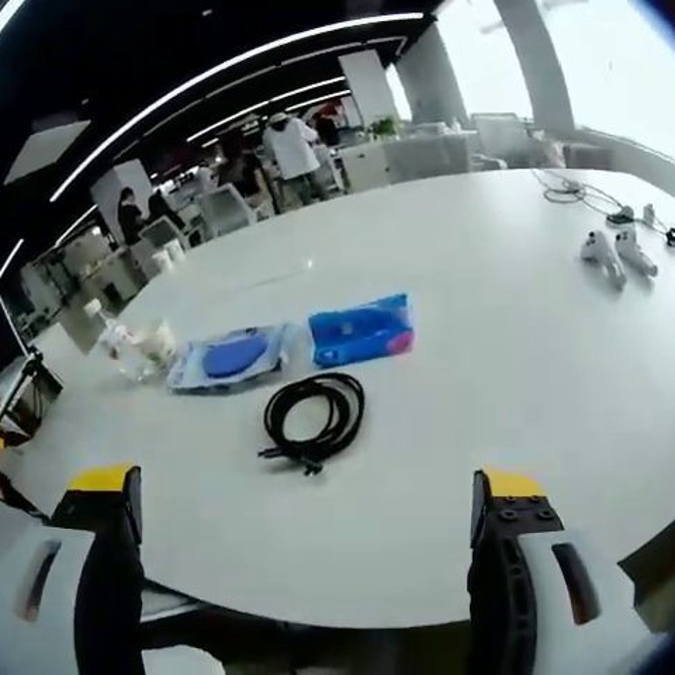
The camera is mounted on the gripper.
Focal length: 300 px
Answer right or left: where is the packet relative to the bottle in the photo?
right
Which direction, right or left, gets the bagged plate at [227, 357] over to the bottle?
left
